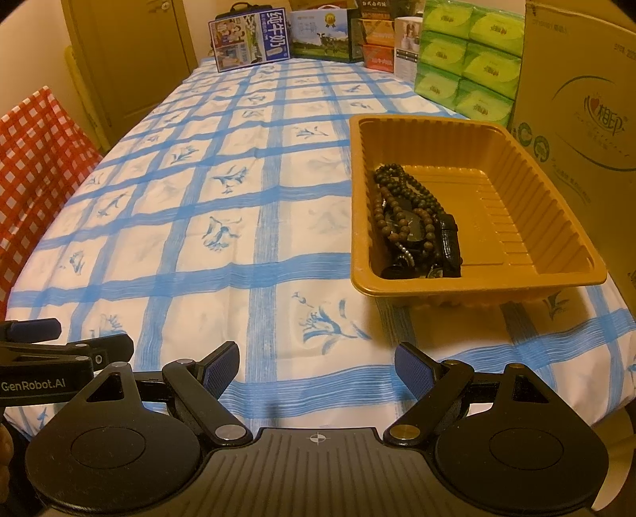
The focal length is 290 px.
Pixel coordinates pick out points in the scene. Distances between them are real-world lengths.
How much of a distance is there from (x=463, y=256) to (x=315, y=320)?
15.2 cm

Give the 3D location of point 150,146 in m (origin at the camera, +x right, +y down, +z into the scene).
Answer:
(-0.342, -0.261, 0.494)

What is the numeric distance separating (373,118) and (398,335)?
0.26m

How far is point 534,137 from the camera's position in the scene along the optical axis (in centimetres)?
32.7

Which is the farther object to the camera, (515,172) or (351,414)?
(515,172)

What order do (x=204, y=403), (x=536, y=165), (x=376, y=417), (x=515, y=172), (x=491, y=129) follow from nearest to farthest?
(x=204, y=403), (x=376, y=417), (x=536, y=165), (x=515, y=172), (x=491, y=129)

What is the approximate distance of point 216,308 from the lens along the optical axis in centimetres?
24.6

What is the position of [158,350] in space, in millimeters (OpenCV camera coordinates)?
(-137, 65, 222)

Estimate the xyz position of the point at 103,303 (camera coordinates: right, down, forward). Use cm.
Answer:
(-23.1, 3.1, 25.8)

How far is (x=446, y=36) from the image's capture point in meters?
0.40

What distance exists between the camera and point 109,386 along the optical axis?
69 millimetres

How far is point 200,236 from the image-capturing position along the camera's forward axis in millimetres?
306

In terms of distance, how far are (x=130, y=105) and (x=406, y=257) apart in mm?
2316

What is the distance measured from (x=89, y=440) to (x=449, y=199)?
357 millimetres

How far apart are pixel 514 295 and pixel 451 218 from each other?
0.08 m

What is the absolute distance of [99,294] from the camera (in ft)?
0.87

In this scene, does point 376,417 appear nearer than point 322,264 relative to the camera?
Yes

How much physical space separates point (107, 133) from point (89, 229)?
2078 mm

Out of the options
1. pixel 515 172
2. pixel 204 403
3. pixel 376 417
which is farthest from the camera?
pixel 515 172

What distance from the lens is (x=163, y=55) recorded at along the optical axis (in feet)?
4.44

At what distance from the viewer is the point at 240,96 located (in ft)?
2.01

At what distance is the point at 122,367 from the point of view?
7.6 centimetres

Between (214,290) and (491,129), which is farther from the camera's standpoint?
(491,129)
